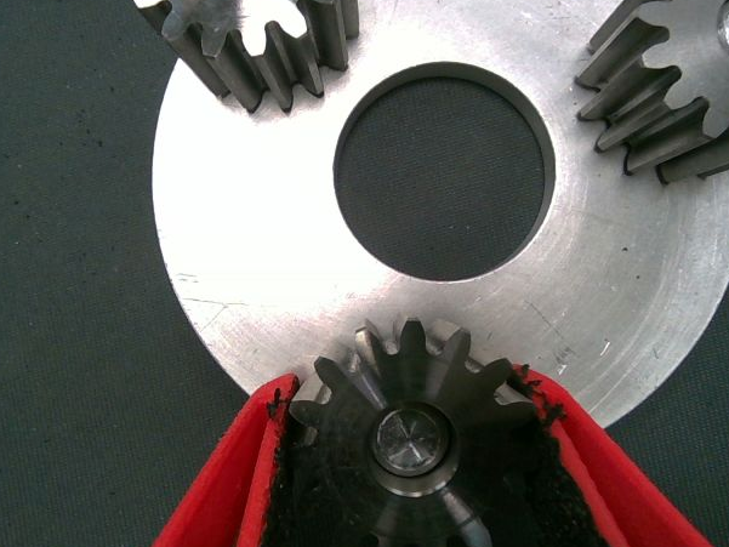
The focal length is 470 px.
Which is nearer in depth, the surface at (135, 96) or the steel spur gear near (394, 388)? the steel spur gear near (394, 388)
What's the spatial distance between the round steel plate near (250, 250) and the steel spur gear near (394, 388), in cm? approximately 5 cm
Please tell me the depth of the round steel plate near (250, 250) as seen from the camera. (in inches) approximately 4 in
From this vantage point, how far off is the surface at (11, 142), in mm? approximately 121 mm
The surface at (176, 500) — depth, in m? approximately 0.12 m
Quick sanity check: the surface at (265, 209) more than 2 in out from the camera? yes
